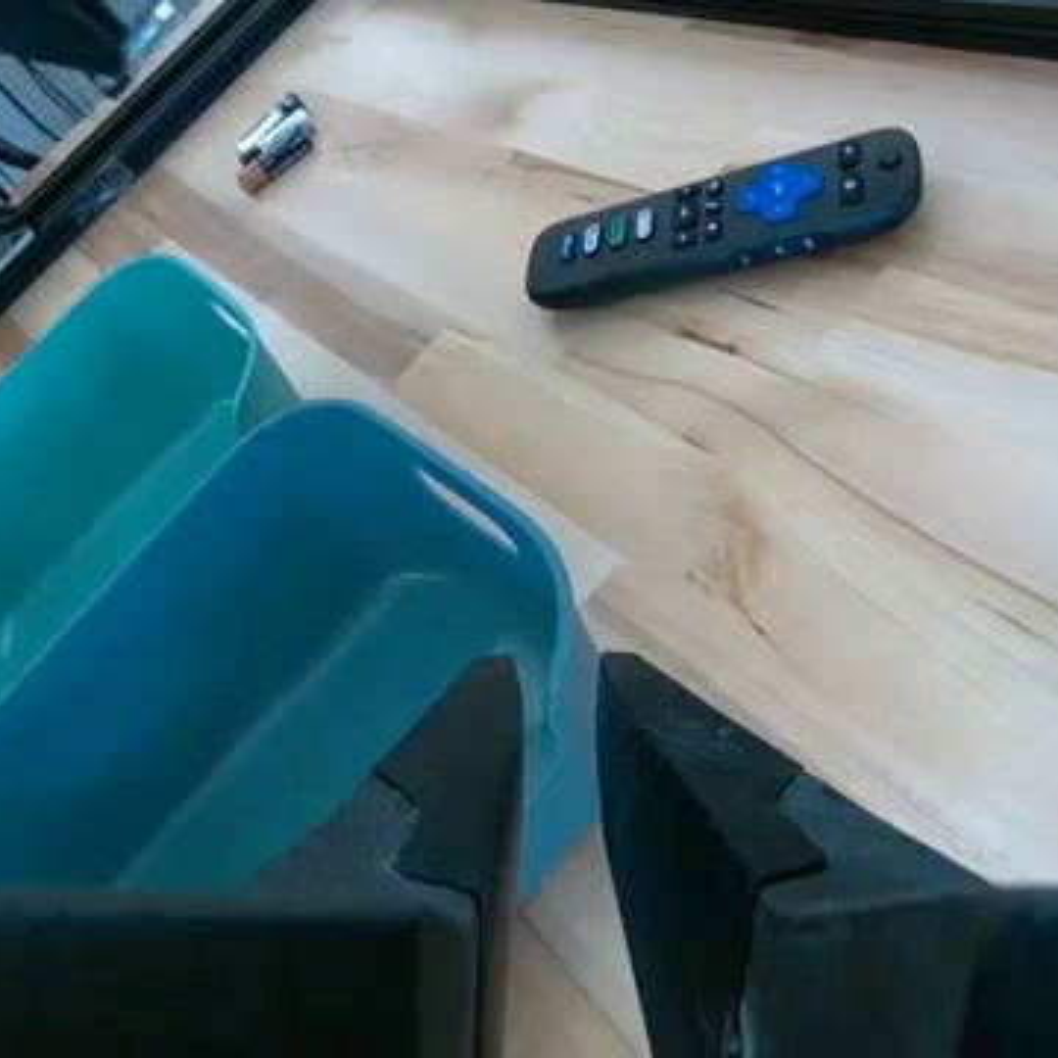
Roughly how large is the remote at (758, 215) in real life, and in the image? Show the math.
Actual size ≈ 13.8 cm
Edge pixels: (528, 281), (921, 170)
Apparent size = √((921 − 528)² + (281 − 170)²) = 408 px
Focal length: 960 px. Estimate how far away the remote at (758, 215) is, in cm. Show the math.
Distance = focal length × actual size / apparent size = 960 × 13.8 / 408 = 32.5 cm
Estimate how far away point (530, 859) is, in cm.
24.2
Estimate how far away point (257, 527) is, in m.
0.306
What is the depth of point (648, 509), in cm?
30.7
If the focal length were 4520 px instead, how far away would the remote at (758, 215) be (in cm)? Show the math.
Distance = focal length × actual size / apparent size = 4520 × 13.8 / 408 = 152.9 cm
